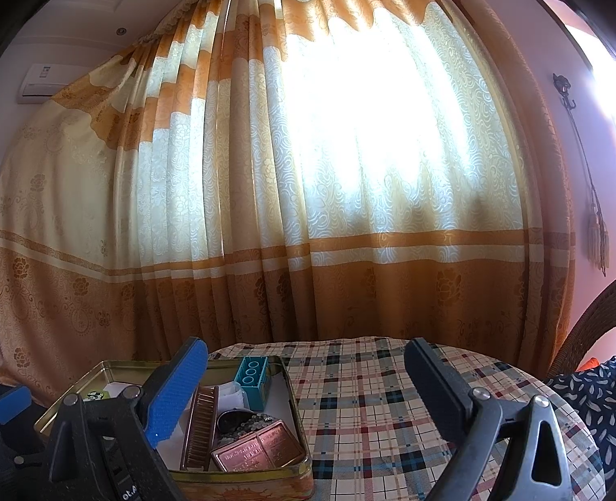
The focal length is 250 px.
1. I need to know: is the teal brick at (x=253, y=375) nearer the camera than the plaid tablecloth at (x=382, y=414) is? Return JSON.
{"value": false}
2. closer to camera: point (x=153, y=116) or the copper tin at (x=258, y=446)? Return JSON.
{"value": "copper tin at (x=258, y=446)"}
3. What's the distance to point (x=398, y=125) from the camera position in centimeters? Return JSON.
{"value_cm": 51.7}
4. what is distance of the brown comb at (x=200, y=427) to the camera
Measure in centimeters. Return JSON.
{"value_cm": 15.8}
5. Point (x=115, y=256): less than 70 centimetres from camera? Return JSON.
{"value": false}
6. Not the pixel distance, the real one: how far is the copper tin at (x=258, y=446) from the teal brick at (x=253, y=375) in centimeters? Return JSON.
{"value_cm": 11.0}
